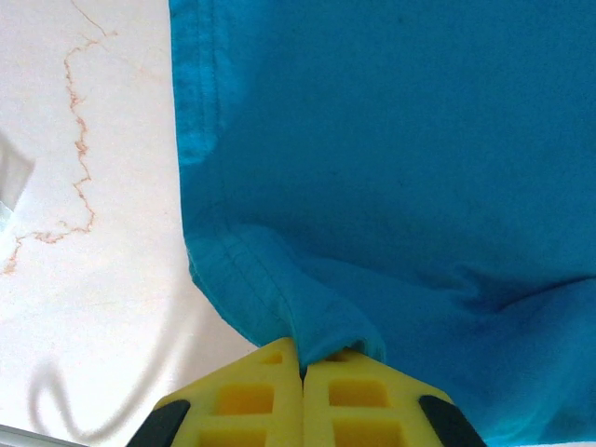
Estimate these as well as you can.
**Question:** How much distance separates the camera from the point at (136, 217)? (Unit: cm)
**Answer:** approximately 18.9 cm

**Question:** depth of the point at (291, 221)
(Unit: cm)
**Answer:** approximately 17.5 cm

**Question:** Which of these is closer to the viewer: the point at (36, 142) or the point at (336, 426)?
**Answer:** the point at (336, 426)

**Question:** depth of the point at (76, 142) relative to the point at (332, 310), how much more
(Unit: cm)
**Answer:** approximately 9.1 cm

